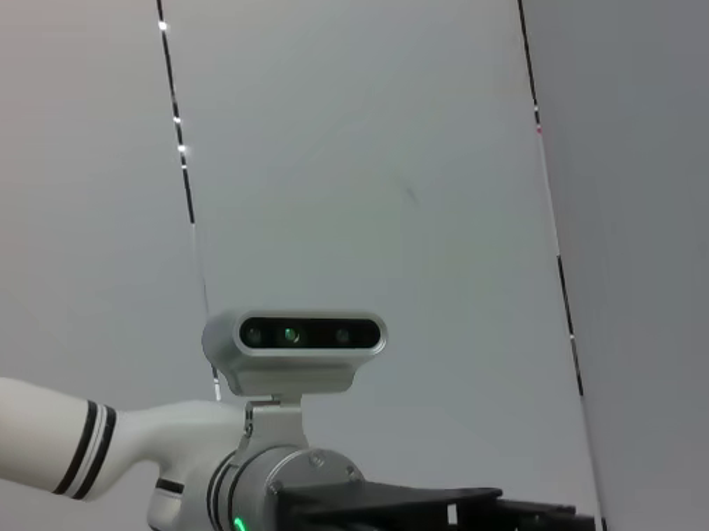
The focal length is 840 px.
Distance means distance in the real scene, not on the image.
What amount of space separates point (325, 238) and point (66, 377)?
0.30m

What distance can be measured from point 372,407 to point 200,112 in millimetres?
368

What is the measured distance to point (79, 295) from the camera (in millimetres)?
864

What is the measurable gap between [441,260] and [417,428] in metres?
0.19

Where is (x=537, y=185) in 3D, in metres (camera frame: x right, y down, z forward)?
(0.212, -0.093, 0.979)

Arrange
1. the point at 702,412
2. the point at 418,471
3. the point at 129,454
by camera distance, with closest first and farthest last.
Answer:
the point at 129,454
the point at 702,412
the point at 418,471

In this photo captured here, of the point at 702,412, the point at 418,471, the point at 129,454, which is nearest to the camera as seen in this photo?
the point at 129,454

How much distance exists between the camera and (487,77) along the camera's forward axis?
97.1cm

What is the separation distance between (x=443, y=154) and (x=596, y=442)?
1.219 ft

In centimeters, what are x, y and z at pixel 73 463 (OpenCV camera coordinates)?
(-16.1, 11.3, 49.2)

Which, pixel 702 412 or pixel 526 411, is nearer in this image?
pixel 702 412

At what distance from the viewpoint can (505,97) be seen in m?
0.97

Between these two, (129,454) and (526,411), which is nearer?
(129,454)

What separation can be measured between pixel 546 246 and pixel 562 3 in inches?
10.58

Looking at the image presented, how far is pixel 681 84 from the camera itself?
0.75m

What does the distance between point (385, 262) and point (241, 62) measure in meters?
0.27

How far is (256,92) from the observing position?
912mm

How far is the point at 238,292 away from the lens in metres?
0.90

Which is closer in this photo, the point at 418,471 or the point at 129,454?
the point at 129,454

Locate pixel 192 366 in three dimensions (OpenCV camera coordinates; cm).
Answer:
(-17.1, 10.7, 89.5)

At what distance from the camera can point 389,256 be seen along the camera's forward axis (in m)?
0.93

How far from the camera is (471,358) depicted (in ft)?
3.12

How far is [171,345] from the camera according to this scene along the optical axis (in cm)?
88.6
